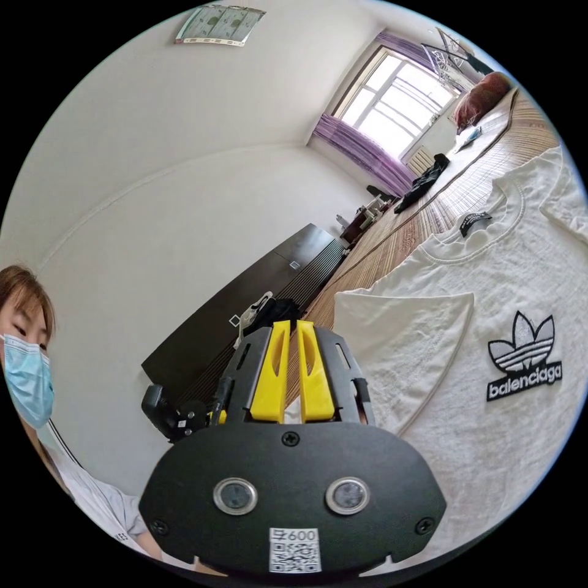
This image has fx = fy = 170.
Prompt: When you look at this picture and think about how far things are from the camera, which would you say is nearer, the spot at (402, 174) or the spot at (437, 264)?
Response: spot at (437, 264)

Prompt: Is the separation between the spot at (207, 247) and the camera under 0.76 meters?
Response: no

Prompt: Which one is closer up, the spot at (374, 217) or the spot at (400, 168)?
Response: spot at (374, 217)

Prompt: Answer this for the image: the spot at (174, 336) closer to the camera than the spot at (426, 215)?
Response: no

